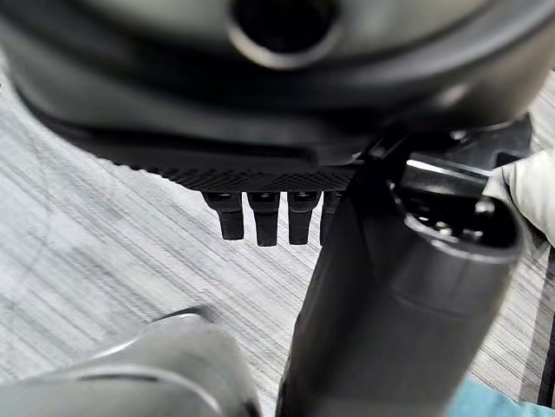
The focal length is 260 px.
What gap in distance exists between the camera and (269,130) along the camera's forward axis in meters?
0.058

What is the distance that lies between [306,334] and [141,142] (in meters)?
0.074

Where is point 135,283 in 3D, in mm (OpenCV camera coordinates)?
(-318, 134, 543)

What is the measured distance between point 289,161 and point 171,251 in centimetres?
56.4

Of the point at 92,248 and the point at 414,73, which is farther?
the point at 92,248

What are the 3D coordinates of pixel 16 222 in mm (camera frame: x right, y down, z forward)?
(-547, 9, 519)

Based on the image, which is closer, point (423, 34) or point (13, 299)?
point (423, 34)

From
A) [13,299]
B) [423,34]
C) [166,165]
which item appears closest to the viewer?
[423,34]

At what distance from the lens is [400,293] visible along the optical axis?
2.42 inches

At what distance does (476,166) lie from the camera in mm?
62

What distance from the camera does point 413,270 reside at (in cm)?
5.9

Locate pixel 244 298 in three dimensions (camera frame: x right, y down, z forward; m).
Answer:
(-0.101, 0.176, 0.580)

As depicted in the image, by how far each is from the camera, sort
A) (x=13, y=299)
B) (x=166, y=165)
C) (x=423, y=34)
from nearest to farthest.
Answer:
(x=423, y=34), (x=166, y=165), (x=13, y=299)

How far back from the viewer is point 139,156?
66mm

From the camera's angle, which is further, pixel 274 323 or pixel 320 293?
pixel 274 323

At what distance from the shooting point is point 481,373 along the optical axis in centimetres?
59.5

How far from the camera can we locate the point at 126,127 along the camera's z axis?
0.189ft

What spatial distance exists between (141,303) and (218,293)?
15.1 centimetres

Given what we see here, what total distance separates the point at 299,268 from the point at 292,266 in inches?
0.71

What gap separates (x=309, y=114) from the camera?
0.055 metres

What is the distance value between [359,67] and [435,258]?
41 mm

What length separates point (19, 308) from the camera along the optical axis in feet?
1.640

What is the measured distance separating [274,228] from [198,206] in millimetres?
464
